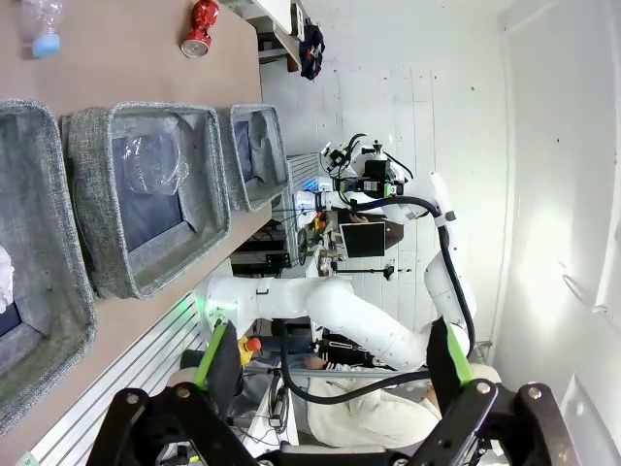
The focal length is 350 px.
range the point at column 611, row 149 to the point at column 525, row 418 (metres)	2.64
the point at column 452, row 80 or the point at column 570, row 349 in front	point at column 570, row 349
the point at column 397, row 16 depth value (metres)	2.95
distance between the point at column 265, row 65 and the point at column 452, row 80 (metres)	1.90
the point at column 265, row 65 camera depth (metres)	3.30
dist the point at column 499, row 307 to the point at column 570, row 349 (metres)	1.43
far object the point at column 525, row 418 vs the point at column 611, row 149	point at column 611, row 149
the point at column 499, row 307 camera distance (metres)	3.61
